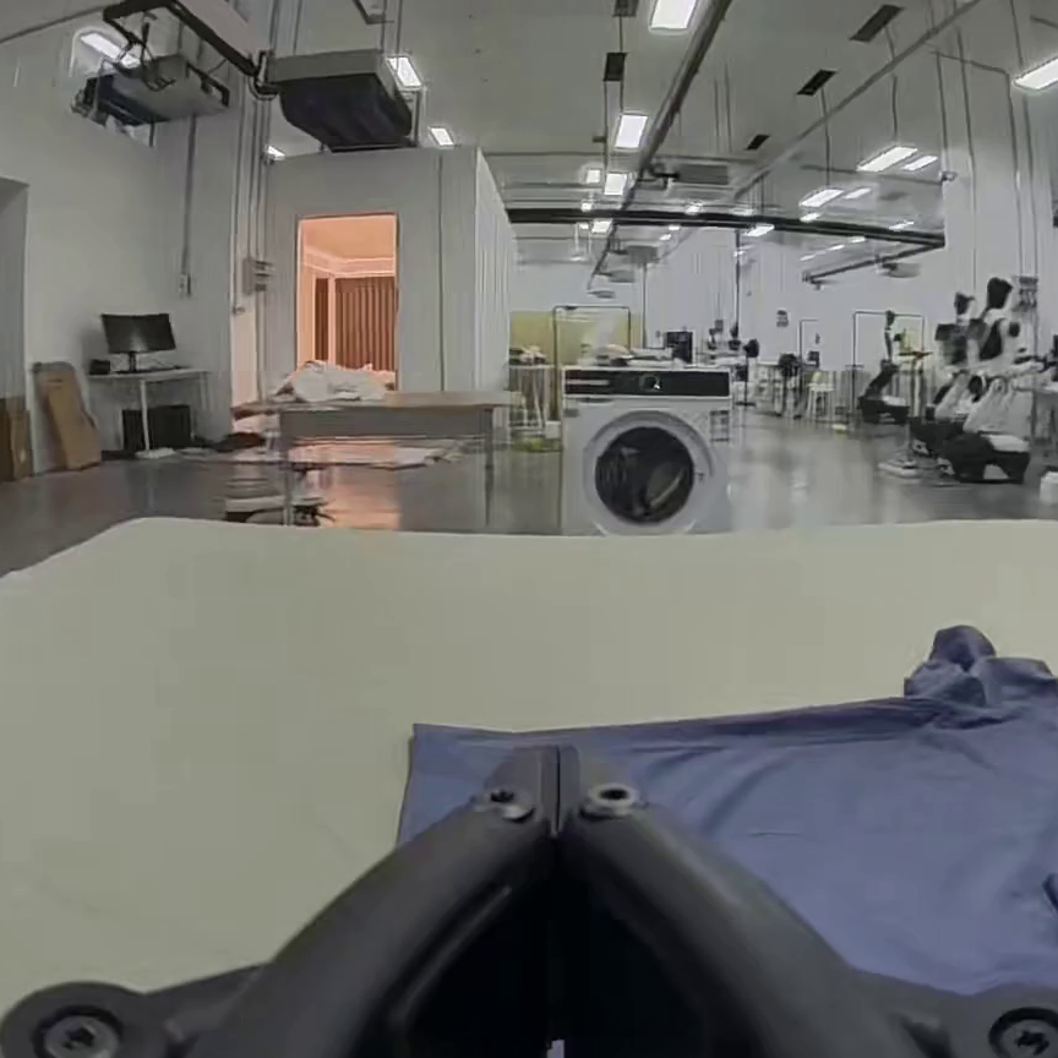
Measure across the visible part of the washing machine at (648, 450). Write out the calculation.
True size ≈ 59.4 cm
Endpoints: (562, 450), (730, 450)
Size in pixels = 730 − 562 = 168 px
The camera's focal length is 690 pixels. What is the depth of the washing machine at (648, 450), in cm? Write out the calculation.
Depth = focal length × true size / size in pixels = 690 × 59.4 / 168 = 244.0 cm
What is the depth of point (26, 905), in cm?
29.5
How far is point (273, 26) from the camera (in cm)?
591.7
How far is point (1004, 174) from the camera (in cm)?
621.0
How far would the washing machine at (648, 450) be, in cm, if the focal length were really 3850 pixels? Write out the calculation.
Depth = focal length × true size / size in pixels = 3850 × 59.4 / 168 = 1361.2 cm
